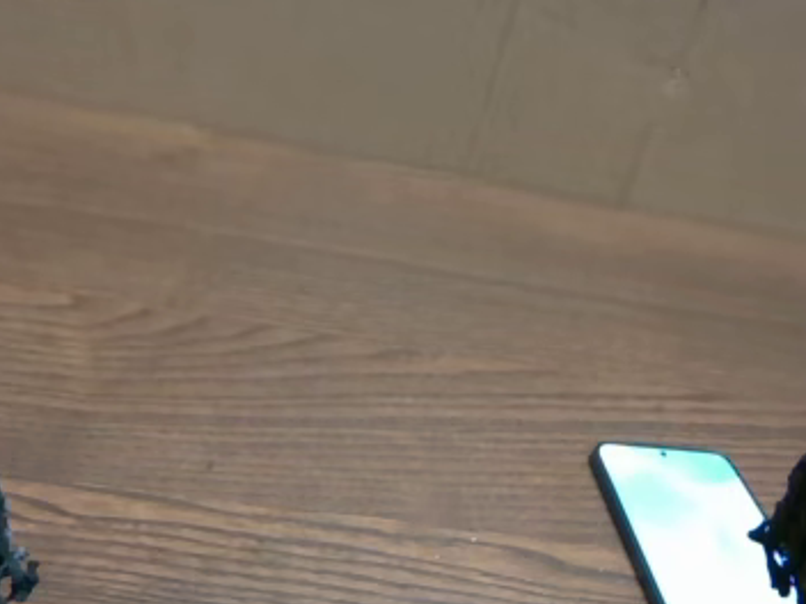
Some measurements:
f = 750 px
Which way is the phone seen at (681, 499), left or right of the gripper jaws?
right
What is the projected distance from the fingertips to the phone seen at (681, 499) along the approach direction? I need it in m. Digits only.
0.188
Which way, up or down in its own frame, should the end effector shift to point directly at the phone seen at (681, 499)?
down
